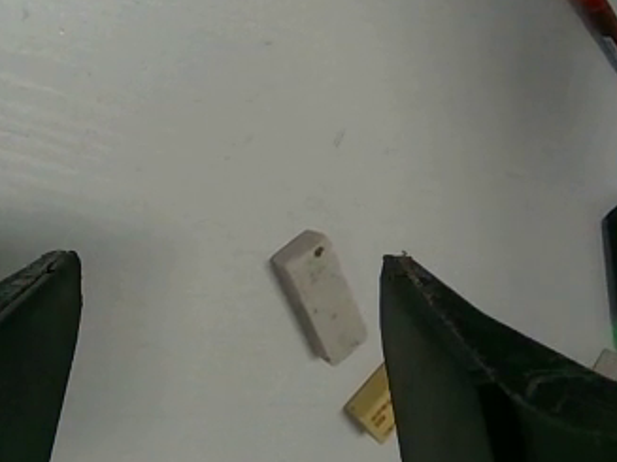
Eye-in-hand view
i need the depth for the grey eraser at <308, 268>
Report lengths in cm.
27.3 cm.
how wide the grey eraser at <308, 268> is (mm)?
22 mm.
